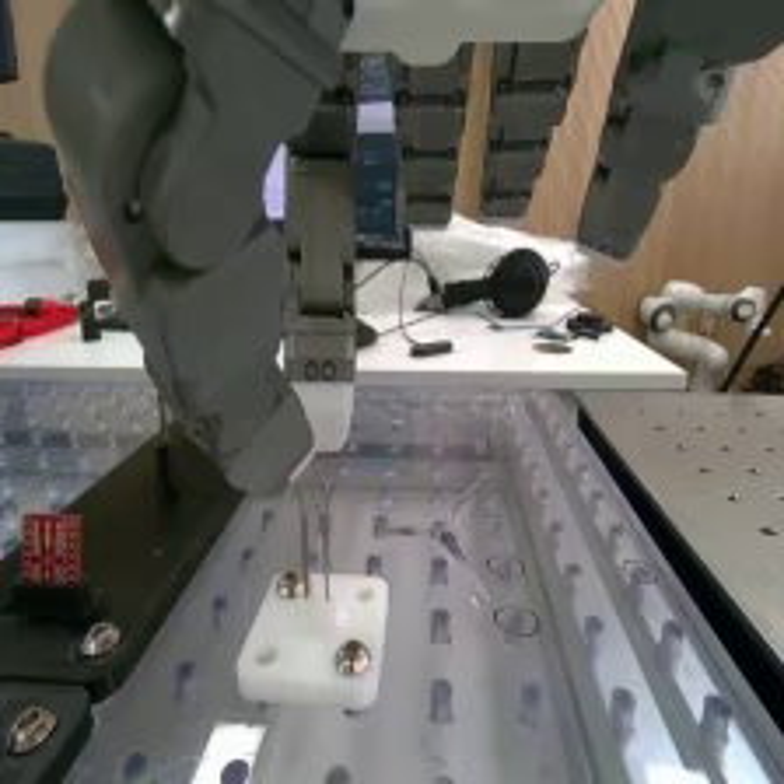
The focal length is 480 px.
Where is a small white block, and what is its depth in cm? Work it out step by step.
Position in the image: (316, 642)
Edges: (251, 635), (384, 644)
Size in the image = sqrt((384 - 251)**2 + (644 - 635)**2) = 133 px
Actual size ~ 4.0 cm
Depth = focal length * actual size / size in the image = 480 * 4.0 / 133 = 14.4 cm
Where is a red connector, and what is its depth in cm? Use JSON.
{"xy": [54, 547], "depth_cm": 15.3}
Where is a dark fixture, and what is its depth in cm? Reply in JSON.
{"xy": [131, 526], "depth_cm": 19.3}
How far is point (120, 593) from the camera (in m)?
0.160
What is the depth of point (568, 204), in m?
2.348
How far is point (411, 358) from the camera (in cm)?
68.9
